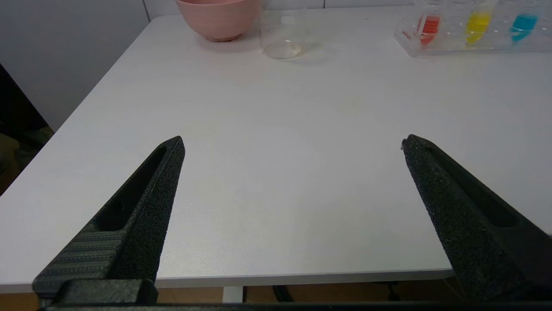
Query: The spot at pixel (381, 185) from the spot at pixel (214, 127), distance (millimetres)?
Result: That's roughly 200 millimetres.
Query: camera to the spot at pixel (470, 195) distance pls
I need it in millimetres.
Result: Somewhere near 87 millimetres.
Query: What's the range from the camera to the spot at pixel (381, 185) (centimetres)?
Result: Looks like 26.3 centimetres.
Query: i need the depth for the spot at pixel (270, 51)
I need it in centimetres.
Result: It's roughly 46.1 centimetres from the lens.
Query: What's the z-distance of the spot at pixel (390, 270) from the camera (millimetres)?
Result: Roughly 208 millimetres from the viewpoint.
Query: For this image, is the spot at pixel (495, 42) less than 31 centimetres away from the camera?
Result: nope
